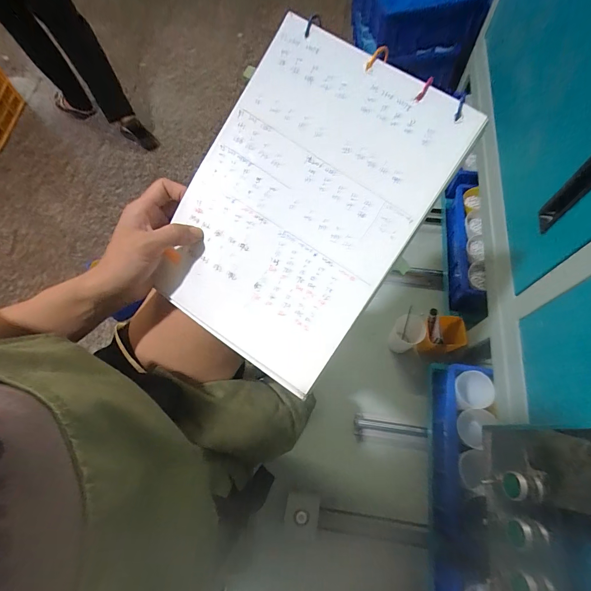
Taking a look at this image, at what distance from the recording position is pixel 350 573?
56.5 centimetres

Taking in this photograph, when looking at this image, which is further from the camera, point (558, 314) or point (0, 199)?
point (0, 199)

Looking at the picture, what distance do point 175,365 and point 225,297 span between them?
12.1 cm

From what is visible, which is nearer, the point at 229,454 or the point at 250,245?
the point at 250,245

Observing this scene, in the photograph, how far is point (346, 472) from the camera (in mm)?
658

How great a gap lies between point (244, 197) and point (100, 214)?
147.9 cm

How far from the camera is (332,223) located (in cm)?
31.3

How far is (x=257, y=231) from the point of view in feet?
1.06

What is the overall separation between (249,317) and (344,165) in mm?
167

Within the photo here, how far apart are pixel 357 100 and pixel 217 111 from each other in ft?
5.87

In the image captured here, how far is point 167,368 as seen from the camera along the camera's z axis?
0.39m

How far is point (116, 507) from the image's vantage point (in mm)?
224

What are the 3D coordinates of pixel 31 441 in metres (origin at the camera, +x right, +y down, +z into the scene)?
(-0.155, 0.086, 0.199)

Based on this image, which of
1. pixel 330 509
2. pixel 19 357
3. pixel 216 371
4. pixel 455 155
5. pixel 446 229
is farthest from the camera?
pixel 446 229

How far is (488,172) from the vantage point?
0.70m

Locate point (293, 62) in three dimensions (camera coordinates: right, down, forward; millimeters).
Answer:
(-1, -208, 305)

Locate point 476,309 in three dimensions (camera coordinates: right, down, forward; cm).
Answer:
(36.6, 2.8, 66.5)

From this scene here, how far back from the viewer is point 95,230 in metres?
1.50

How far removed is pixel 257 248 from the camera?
32.3 cm

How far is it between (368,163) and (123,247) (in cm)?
23.2

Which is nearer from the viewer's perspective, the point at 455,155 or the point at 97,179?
the point at 455,155

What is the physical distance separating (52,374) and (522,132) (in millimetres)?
771

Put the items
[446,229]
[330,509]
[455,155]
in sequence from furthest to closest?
[446,229] → [330,509] → [455,155]
